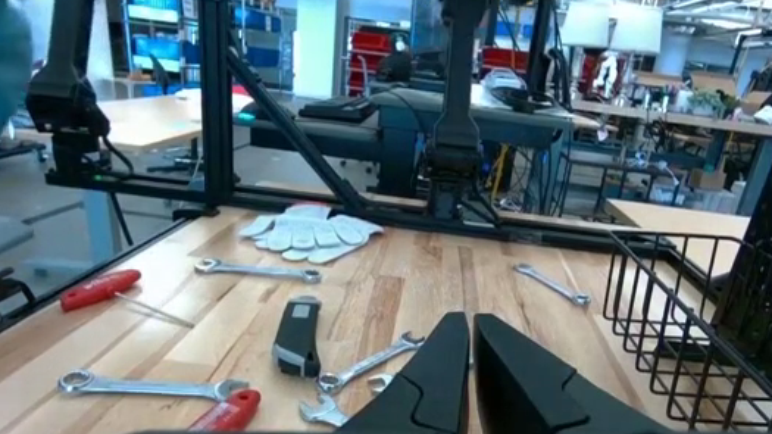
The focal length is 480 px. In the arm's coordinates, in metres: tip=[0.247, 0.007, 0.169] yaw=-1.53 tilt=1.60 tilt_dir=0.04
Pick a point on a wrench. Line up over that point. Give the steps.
Wrench: at (78, 383)
Where the gripper would land: below the picture
Gap right in the picture ≈ -0.242 m
Gap up in the picture ≈ 0.193 m
Picture right, in the arm's axes = (cos(yaw), sin(yaw)) = (cos(-1.53), sin(-1.53)) = (0.041, -0.999)
Picture up, in the arm's axes = (-sin(yaw), cos(yaw)) = (0.999, 0.041)
Move = gap right × picture right + gap up × picture up = -0.242 × (0.041, -0.999) + 0.193 × (0.999, 0.041) = (0.183, 0.250) m
Goal = tip + move = (0.247, 0.007) + (0.183, 0.250) = (0.430, 0.257) m
Length of the move = √(0.183² + 0.250²) = 0.310 m
Already lined up (within 0.02 m)? 0.310 ≥ 0.02, so no
